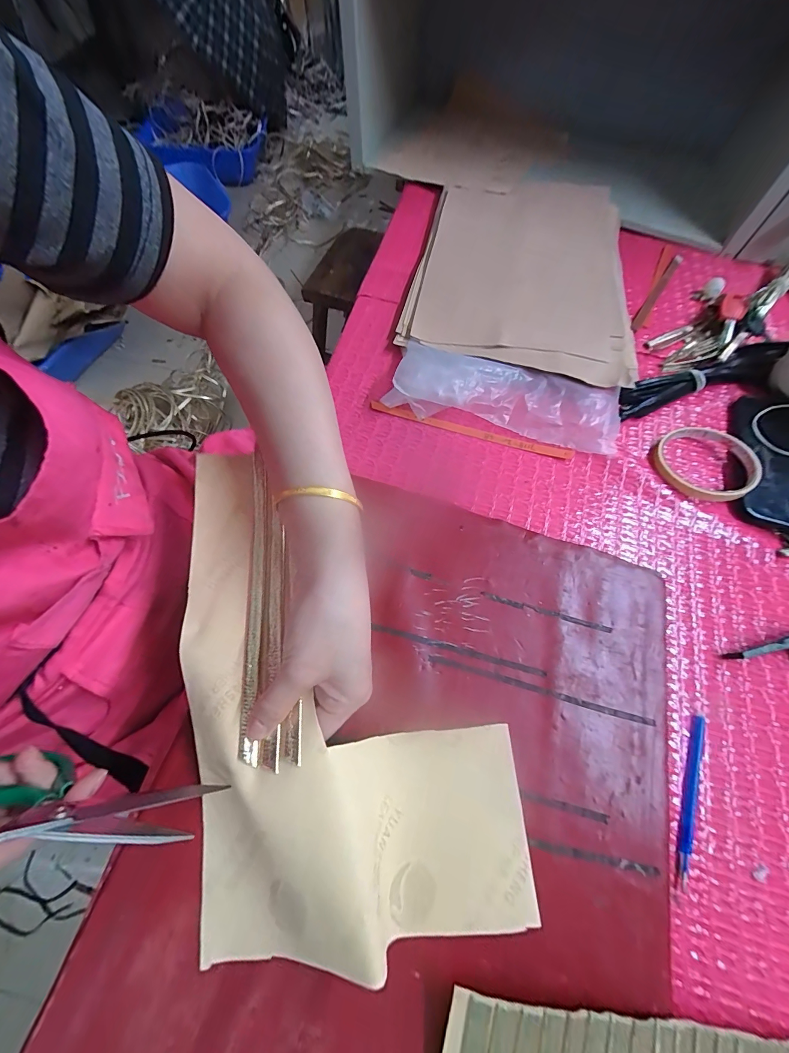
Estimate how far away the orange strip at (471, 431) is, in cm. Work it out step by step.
Opposite edges: (369, 403), (573, 457)
True size across the view: about 21.4 cm
Apparent size = sqrt((573 - 369)^2 + (457 - 403)^2) = 211 px
Focal length: about 350 px
Depth = focal length * true size / apparent size = 350 * 21.4 / 211 = 35.5 cm
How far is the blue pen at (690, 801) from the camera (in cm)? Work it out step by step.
Opposite edges: (699, 715), (681, 885)
True size across the view: about 11.5 cm
Apparent size = sqrt((699 - 681)^2 + (885 - 715)^2) = 171 px
Depth = focal length * true size / apparent size = 350 * 11.5 / 171 = 23.5 cm
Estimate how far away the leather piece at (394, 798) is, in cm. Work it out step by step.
Opposite edges: (248, 457), (281, 959)
True size across the view: about 30.6 cm
Apparent size = sqrt((281 - 248)^2 + (959 - 457)^2) = 503 px
Depth = focal length * true size / apparent size = 350 * 30.6 / 503 = 21.3 cm
